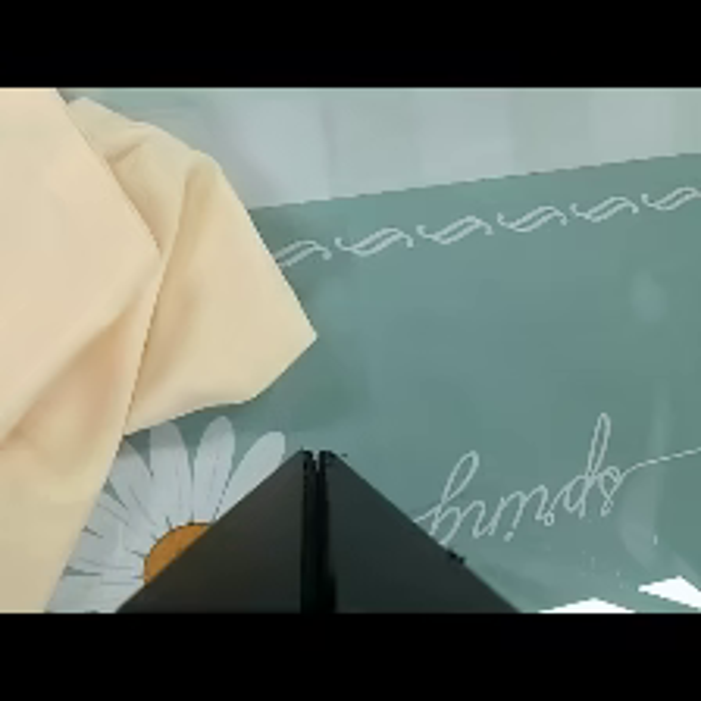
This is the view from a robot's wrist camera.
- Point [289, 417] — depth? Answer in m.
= 0.298
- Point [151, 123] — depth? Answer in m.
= 0.274
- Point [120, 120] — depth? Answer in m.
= 0.268
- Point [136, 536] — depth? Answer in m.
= 0.284
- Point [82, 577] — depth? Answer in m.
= 0.280
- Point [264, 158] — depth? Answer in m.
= 0.287
